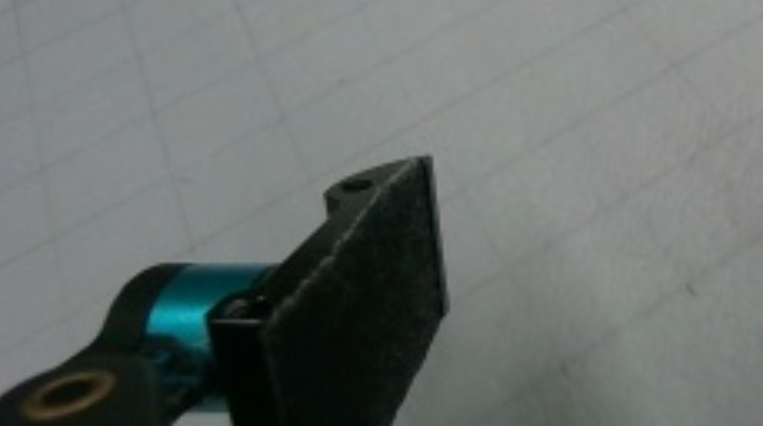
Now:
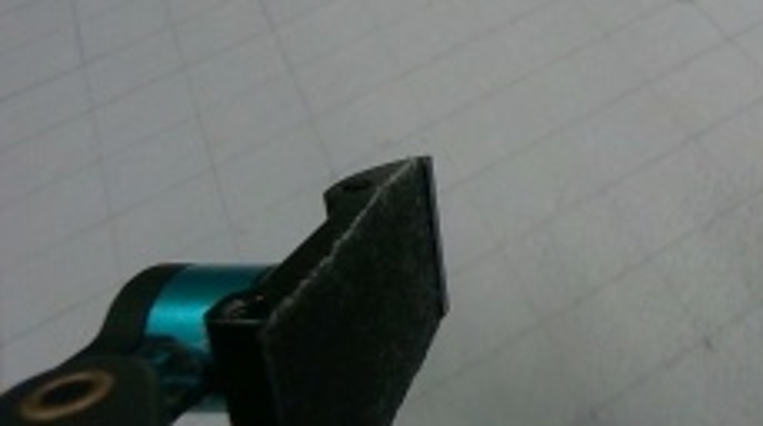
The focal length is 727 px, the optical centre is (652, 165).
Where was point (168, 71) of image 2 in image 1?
[106, 11]
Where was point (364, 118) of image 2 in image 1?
[317, 55]
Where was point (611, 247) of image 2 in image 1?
[584, 187]
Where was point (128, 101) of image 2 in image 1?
[63, 44]
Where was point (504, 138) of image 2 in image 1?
[468, 72]
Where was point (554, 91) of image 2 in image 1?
[523, 21]
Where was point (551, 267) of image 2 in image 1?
[518, 210]
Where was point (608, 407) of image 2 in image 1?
[579, 360]
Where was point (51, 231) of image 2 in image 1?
out of view
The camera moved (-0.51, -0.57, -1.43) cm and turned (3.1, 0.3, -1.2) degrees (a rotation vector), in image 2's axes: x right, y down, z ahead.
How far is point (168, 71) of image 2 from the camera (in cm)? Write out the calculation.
Match in image 1: (106, 11)
Lens distortion: small
Corrected for the turn = (106, 11) rotated by (-3.1, -0.3, 1.2) degrees = (109, 40)
Shift in x = 109 - 168 = -59 px
Pixels from centre = 109 - 652 = -543 px
Depth = (focal length * move right - pixels from centre * move ahead) / shift = (727 * (-0.51) - (-543) * (-1.43)) / (-59) = (-370.77 - 776.49) / (-59) = -1147.26 / (-59) = 19.4 cm
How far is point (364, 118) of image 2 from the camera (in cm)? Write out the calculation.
Match in image 1: (317, 55)
Lens distortion: small
Corrected for the turn = (317, 55) rotated by (-3.1, -0.3, 1.2) degrees = (317, 88)
Shift in x = 317 - 364 = -47 px
Pixels from centre = 317 - 652 = -335 px
Depth = (focal length * move right - pixels from centre * move ahead) / shift = (727 * (-0.51) - (-335) * (-1.43)) / (-47) = (-370.77 - 479.05) / (-47) = -849.82 / (-47) = 18.1 cm
